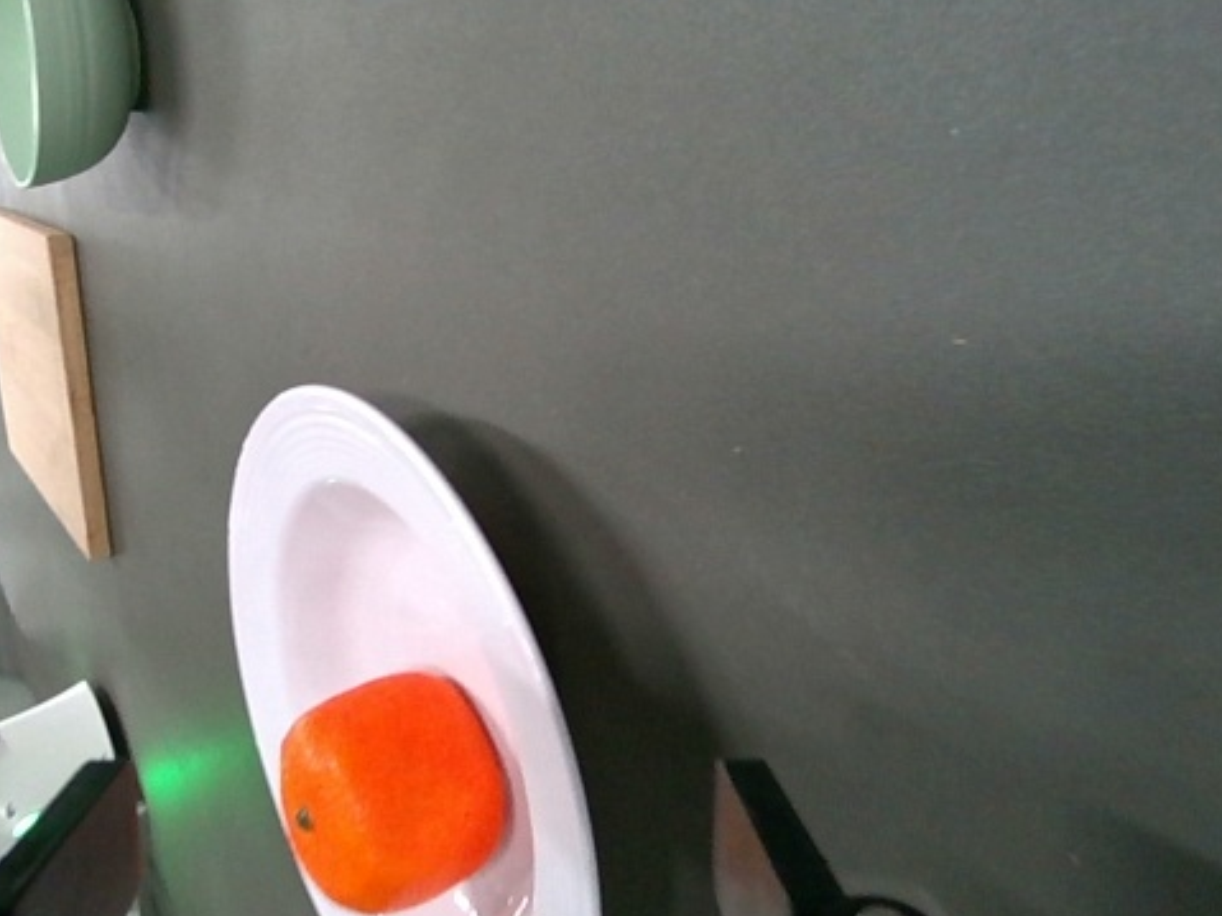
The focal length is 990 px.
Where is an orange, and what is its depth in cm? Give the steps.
Position in the image: (394, 792)
Opposite edges: (347, 693), (439, 895)
Apparent size = sqrt((439 - 347)^2 + (895 - 693)^2) = 222 px
True size ≈ 6.3 cm
Depth = focal length * true size / apparent size = 990 * 6.3 / 222 = 28.1 cm
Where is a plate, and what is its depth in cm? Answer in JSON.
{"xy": [376, 557], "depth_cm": 32.9}
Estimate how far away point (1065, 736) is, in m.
0.16
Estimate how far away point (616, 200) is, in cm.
22.4
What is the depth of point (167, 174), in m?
0.48
